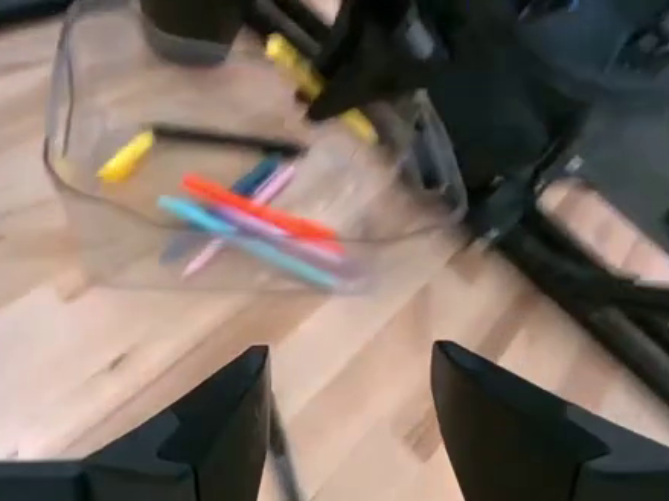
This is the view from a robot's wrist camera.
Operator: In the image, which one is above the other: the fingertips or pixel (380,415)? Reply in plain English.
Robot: In the image, the fingertips are above pixel (380,415).
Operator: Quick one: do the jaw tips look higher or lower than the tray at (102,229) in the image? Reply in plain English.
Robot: In the image, the jaw tips appear lower than the tray at (102,229).
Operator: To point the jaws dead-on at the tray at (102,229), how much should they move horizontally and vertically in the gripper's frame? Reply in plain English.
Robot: It's 15.6 centimetres to the left and 3.2 centimetres down in the gripper's frame.
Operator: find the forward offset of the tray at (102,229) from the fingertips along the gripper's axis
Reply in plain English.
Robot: Something like 24.9 centimetres.
